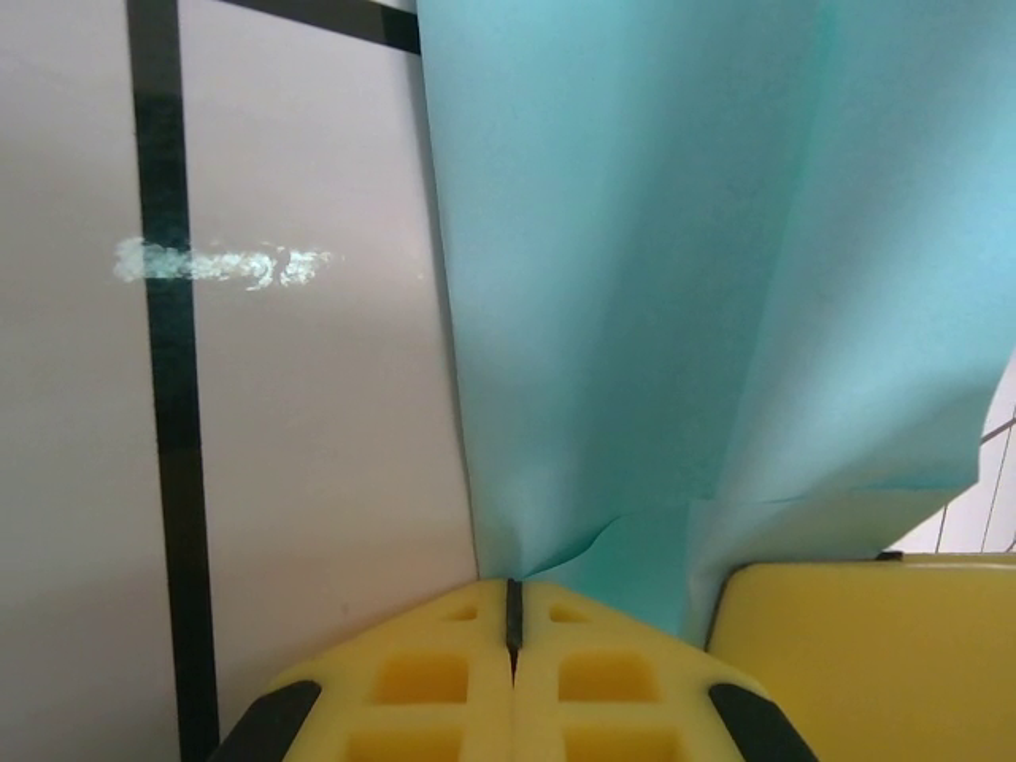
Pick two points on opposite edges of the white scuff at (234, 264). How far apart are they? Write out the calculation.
Actual size: about 1.8 cm
Opposite edges: (118, 262), (319, 267)
Apparent size = sqrt((319 - 118)^2 + (267 - 262)^2) = 201 px
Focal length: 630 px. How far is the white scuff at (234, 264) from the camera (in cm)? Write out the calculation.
Depth = focal length * actual size / apparent size = 630 * 1.8 / 201 = 5.6 cm
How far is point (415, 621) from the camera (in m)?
0.078
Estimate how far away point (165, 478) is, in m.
0.060
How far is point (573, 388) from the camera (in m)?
0.087
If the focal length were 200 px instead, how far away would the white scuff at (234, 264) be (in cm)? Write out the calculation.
Depth = focal length * actual size / apparent size = 200 * 1.8 / 201 = 1.8 cm
